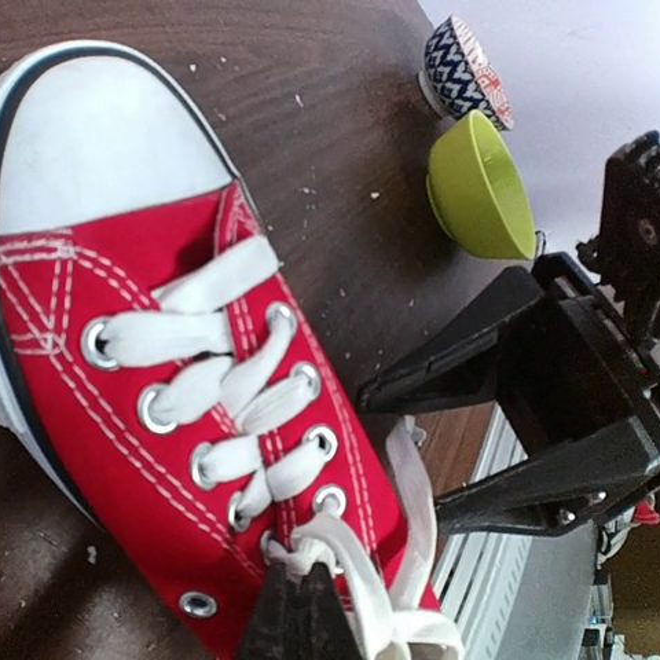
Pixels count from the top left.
The end effector points straight at the patterned bowl at <464, 69> after shifting 5.0 inches right and 6.2 inches up.
The end effector points straight at the green bowl at <477, 186> after shifting 4.3 inches right and 2.7 inches up.
The forward distance from the fingertips along the approach axis to the patterned bowl at <464, 69> is 11.7 inches.
Only counting the approach direction, the green bowl at <477, 186> is forward of the fingertip plane by 8.3 inches.
